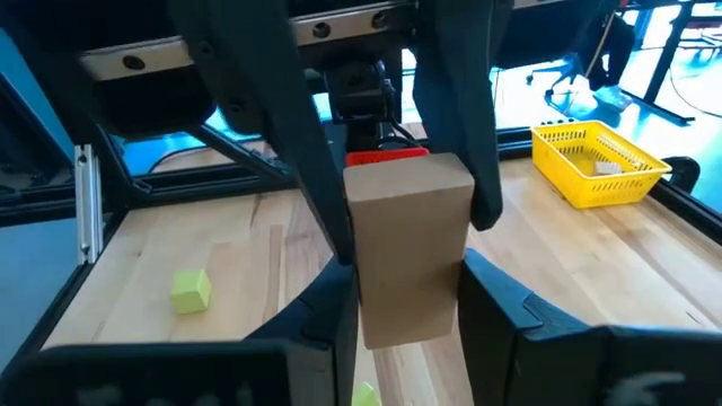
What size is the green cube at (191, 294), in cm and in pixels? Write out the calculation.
Real size ≈ 4.1 cm
Opposite edges: (191, 271), (191, 311)
Apparent size = 311 - 271 = 40 px
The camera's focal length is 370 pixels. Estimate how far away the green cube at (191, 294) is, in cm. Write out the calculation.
Depth = focal length * real size / apparent size = 370 * 4.1 / 40 = 37.9 cm
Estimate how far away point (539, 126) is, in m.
0.56
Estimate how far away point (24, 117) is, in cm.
202.1
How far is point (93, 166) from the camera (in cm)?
46.8
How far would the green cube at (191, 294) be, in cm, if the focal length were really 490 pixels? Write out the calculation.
Depth = focal length * real size / apparent size = 490 * 4.1 / 40 = 50.2 cm
